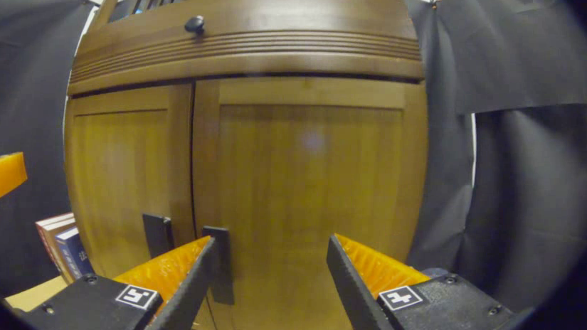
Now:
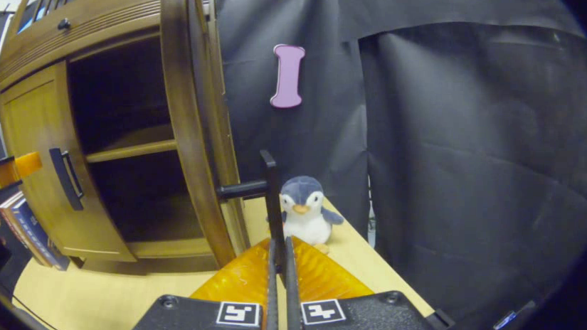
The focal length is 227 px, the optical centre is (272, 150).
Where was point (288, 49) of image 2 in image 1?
hidden
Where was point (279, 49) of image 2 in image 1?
hidden
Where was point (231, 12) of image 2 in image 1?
hidden
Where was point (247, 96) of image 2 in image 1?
hidden
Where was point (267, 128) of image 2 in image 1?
hidden
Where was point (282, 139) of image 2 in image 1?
hidden
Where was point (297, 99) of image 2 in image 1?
hidden
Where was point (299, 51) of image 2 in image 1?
hidden
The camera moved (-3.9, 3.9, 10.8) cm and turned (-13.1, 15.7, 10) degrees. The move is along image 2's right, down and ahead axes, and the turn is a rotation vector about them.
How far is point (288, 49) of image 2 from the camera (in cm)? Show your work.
Same point in image 1: hidden, so can't triangulate
Depth ~ 55.7 cm
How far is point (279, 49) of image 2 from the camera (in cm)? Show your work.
Same point in image 1: hidden, so can't triangulate
Depth ~ 55.3 cm
